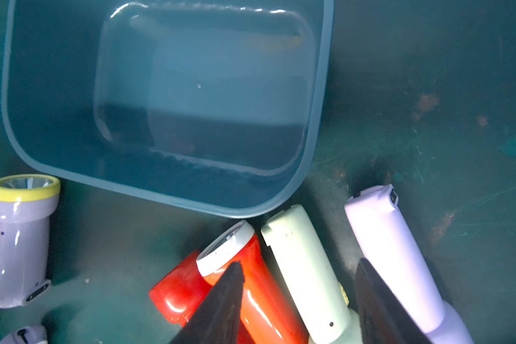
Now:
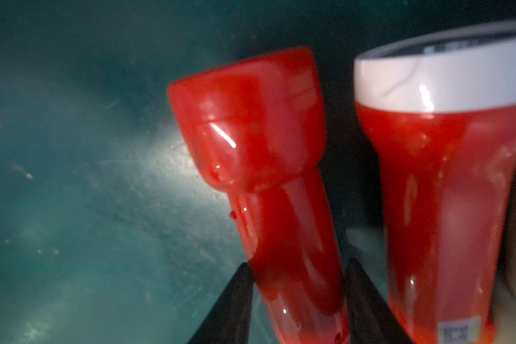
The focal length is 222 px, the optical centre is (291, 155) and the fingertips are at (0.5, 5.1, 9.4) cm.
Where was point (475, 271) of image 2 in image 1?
[271, 323]
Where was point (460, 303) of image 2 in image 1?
out of view
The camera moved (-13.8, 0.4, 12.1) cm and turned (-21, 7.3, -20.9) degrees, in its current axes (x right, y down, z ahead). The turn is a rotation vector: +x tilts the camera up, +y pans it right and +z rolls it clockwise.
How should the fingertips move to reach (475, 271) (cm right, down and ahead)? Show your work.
Same point in image 1: (271, 323)
Lens distortion: small
Corrected for the turn = (271, 323) rotated by (21, -7.3, 20.9) degrees = (210, 204)
Parallax in x = 210 - 475 = -265 px
Pixels from centre = 210 - 291 = -81 px
Depth = (focal length · move right - pixels from centre · move ahead) / parallax = (222 · (-13.8) - (-81) · 12.1) / (-265) = (-3063.6 - (-980.1)) / (-265) = -2083.5 / (-265) = 7.9 cm
Right of the camera ≈ 6.5 cm
Down from the camera ≈ 3.8 cm
Offset = (right, down, depth) - fingertips = (6.5, 3.8, 7.9) - (0.5, 5.1, 9.4) = (6.0, -1.3, -1.5) cm
Is that point where the fingertips would close? no
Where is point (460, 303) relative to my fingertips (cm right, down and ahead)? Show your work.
Same point in image 1: out of view, so can't triangulate
Depth by eye ≈ 7.9 cm
Right of the camera ≈ 6.1 cm
Down from the camera ≈ 4.9 cm
Offset = (right, down, depth) - fingertips = (6.1, 4.9, 7.9) - (0.5, 5.1, 9.4) = (5.6, -0.2, -1.5) cm
Is that point where the fingertips would close? no
